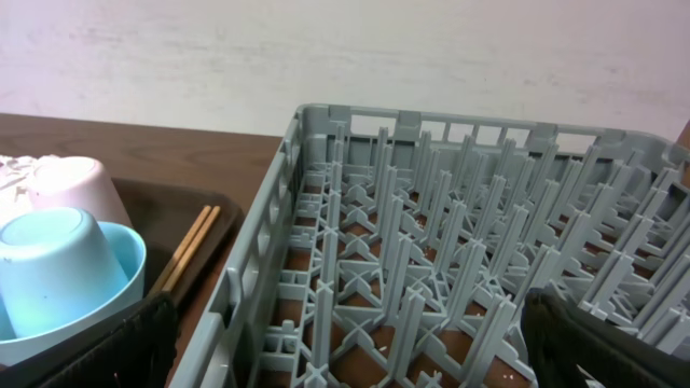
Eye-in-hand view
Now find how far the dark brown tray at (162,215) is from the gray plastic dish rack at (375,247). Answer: ~243 millimetres
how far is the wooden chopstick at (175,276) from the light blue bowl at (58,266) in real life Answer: ~99 millimetres
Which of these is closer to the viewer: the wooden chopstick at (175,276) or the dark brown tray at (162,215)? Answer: the wooden chopstick
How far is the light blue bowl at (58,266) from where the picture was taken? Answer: ~222 millimetres
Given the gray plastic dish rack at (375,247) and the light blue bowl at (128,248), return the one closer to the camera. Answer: the light blue bowl
